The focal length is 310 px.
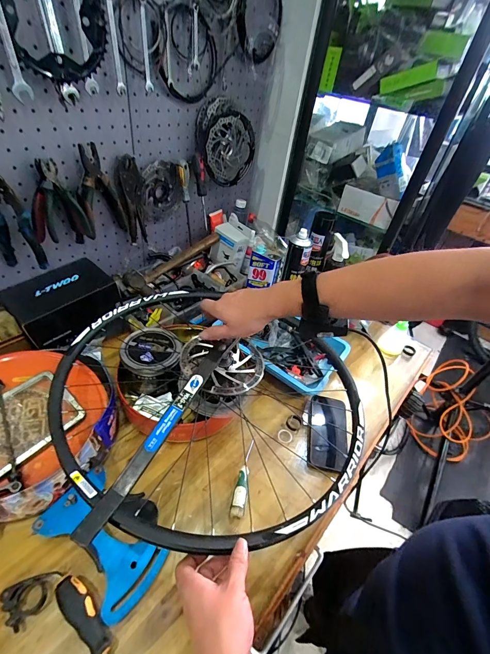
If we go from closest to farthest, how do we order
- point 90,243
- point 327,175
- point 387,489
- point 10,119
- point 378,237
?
point 10,119
point 90,243
point 327,175
point 378,237
point 387,489

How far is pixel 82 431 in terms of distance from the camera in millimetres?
553

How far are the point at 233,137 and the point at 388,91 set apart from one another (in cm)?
40.6

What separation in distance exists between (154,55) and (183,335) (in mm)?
608

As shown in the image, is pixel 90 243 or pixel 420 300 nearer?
pixel 420 300

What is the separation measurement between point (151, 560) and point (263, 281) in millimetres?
703

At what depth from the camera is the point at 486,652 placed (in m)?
0.191

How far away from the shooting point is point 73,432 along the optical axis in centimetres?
54.8

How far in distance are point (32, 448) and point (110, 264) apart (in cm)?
50.2

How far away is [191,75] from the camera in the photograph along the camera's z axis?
0.716 m

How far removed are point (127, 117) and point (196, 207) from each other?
1.029 ft

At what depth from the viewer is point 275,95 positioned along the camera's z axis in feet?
2.952

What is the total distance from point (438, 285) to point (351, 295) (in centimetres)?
8.9

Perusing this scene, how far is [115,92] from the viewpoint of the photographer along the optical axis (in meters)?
0.631

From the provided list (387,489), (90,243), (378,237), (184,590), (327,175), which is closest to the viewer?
(184,590)

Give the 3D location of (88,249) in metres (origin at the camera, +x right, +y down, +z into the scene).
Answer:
(-0.396, -0.195, 0.785)

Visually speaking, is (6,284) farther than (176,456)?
Yes

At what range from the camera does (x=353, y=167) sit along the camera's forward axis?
912 millimetres

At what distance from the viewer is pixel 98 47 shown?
0.509 metres

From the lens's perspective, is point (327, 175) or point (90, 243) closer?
point (90, 243)

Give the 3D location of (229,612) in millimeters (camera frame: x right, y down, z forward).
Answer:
(-16, 282, 307)

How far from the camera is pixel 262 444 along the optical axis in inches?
24.75

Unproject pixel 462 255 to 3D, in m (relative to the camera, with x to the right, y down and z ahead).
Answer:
(0.223, -0.073, 0.319)
